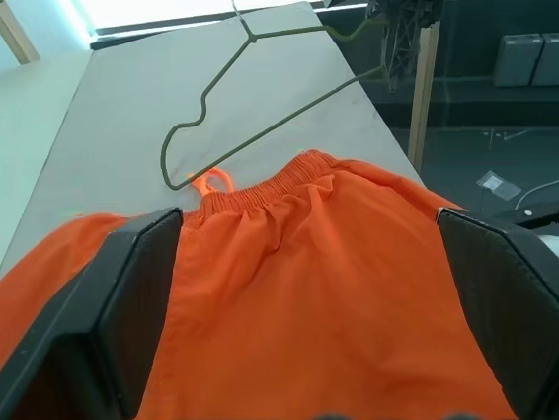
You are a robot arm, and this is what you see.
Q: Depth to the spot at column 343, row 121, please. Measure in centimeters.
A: I'd say 42.3 cm.
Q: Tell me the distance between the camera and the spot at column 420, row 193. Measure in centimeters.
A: Roughly 28.0 cm.
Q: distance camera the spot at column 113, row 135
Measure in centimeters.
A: The camera is 49.1 cm from the spot at column 113, row 135.
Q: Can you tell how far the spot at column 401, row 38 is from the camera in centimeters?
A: 34.4 cm or so.
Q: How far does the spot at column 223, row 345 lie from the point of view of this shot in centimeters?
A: 25.2 cm from the camera.
